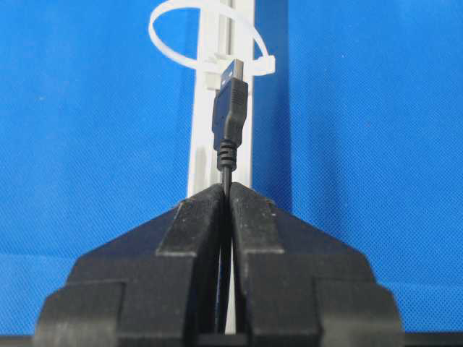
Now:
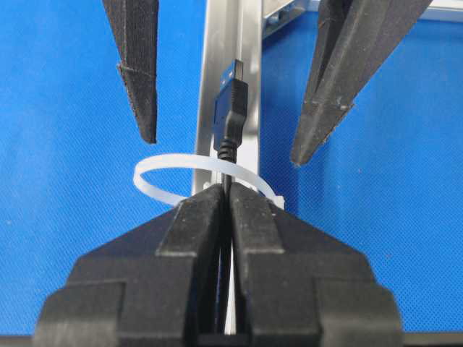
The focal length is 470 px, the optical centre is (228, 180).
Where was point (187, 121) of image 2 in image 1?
[192, 17]
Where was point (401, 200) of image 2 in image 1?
[379, 80]
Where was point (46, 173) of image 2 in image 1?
[71, 59]
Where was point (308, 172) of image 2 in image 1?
[298, 57]
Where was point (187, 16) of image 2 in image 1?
out of view
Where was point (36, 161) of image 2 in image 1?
[62, 50]
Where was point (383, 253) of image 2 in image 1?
[363, 121]
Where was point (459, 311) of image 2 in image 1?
[427, 166]
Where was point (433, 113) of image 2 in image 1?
[409, 10]
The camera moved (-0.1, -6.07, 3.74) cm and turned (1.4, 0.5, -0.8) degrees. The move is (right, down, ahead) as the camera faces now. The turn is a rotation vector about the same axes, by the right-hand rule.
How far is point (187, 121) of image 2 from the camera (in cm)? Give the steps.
Same point in image 1: (192, 17)
Lens distortion: small
Without the rotation = (192, 17) rotated by (-1.4, -0.5, 0.8) degrees = (190, 29)
Parallax in y = 29 - 121 = -92 px
Pixels from centre = 29 - 180 = -151 px
Depth = (focal length * move down - pixels from centre * move ahead) / parallax = (470 * (-6.07) - (-151) * 3.74) / (-92) = (-2852.9 - (-564.74)) / (-92) = -2288.16 / (-92) = 24.9 cm
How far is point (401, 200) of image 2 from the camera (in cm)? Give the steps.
Same point in image 1: (379, 80)
Lens distortion: small
Without the rotation = (379, 80) rotated by (-1.4, -0.5, 0.8) degrees = (375, 94)
Parallax in y = 94 - 200 = -106 px
Pixels from centre = 94 - 180 = -86 px
Depth = (focal length * move down - pixels from centre * move ahead) / parallax = (470 * (-6.07) - (-86) * 3.74) / (-106) = (-2852.9 - (-321.64)) / (-106) = -2531.26 / (-106) = 23.9 cm
